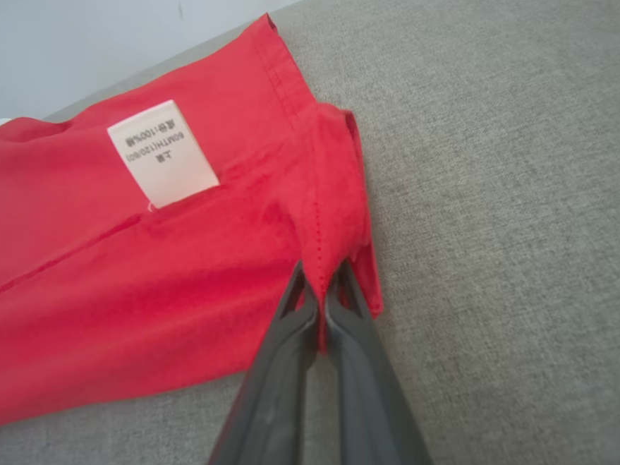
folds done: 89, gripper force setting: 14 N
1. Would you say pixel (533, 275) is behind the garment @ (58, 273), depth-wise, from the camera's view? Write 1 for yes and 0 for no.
0
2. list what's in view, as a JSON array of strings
["red cloth", "white label with printed text", "gray textured surface", "gripper fingers"]
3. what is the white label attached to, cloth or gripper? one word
cloth
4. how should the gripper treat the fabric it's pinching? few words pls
grip firmly, lift slowly, don't snag
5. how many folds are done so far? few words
89 folds
